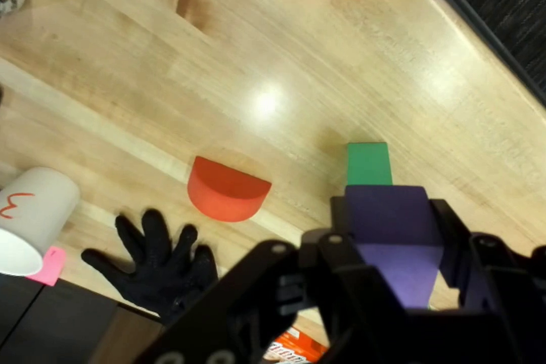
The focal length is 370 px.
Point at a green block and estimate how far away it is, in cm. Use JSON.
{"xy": [369, 164], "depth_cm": 31.9}
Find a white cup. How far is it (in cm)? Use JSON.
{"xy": [37, 218], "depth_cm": 35.3}
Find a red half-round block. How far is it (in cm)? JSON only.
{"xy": [228, 191], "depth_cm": 35.2}
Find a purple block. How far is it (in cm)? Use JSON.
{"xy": [397, 215], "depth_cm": 15.5}
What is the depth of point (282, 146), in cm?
35.3
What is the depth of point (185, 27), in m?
0.284
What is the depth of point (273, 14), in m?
0.273
